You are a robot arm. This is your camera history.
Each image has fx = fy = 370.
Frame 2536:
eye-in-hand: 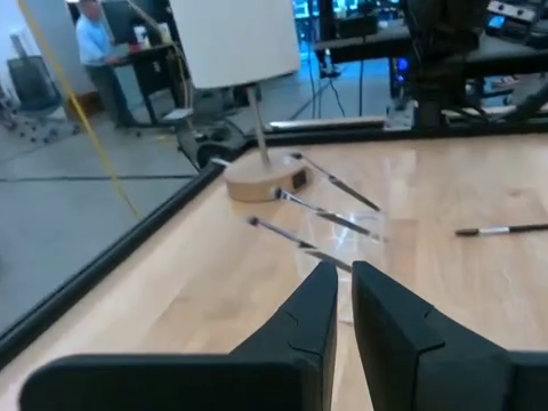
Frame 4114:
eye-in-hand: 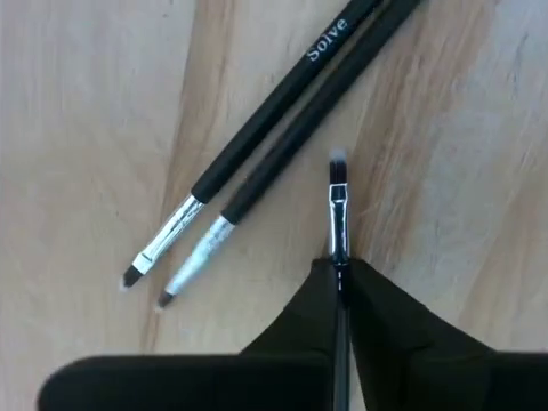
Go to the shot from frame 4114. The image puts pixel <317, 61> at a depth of 9.1 centimeters.
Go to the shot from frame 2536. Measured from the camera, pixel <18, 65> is 552.5 centimeters away.
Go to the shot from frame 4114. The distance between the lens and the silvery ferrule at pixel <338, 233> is 10.4 centimeters.
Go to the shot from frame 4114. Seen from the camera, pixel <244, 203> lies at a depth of 10.3 centimeters.
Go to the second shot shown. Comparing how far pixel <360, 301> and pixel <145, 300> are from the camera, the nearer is pixel <360, 301>.
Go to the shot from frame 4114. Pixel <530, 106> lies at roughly 8.8 centimeters from the camera.
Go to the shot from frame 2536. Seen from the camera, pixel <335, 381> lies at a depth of 26.4 centimeters.
